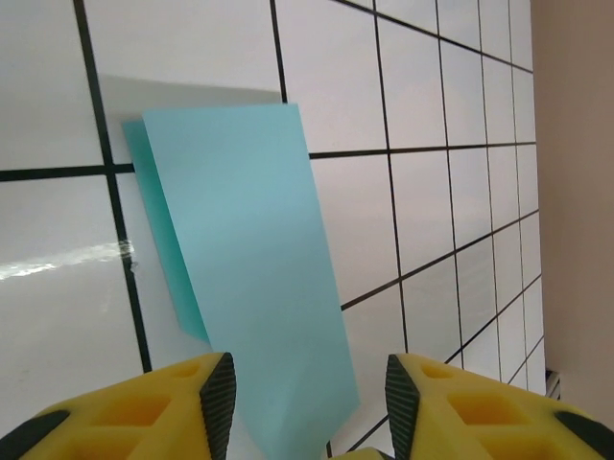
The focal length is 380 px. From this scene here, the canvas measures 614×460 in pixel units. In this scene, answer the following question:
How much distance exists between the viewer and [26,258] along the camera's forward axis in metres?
0.13

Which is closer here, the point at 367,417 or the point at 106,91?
the point at 106,91

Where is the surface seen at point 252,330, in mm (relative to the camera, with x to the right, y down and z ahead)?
(-26, 49, 189)

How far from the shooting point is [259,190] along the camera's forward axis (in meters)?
0.19

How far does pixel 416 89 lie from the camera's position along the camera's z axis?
0.32 metres

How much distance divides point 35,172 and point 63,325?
0.185 feet

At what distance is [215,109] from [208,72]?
21 mm

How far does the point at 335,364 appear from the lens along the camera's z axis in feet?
0.77

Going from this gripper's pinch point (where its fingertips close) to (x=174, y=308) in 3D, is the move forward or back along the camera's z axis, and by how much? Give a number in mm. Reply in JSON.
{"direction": "forward", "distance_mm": 76}

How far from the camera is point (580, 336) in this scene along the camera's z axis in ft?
2.08

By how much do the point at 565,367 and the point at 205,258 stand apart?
73.6 cm

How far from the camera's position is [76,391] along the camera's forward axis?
143 millimetres

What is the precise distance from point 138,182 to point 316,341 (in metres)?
0.13

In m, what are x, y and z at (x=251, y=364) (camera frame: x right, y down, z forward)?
(-0.027, 0.066, 0.188)

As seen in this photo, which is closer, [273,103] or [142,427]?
[142,427]

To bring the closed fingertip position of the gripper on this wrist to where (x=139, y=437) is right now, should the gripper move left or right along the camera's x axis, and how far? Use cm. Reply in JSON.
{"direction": "left", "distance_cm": 2.6}

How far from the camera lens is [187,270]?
16.4 centimetres

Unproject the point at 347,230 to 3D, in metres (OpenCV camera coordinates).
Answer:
(0.028, -0.001, 0.255)

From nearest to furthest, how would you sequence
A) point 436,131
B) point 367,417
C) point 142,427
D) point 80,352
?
point 142,427 < point 80,352 < point 367,417 < point 436,131

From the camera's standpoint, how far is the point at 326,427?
0.23 meters

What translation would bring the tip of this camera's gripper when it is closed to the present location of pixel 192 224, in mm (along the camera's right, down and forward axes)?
(-51, -37, 73)

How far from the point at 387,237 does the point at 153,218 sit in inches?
7.00

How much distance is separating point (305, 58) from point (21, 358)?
20.1 centimetres

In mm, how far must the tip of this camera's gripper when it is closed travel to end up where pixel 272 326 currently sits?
108

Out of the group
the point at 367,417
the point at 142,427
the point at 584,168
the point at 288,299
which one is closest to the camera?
the point at 142,427

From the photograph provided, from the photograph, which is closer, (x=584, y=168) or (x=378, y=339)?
(x=378, y=339)

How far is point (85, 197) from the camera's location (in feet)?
0.47
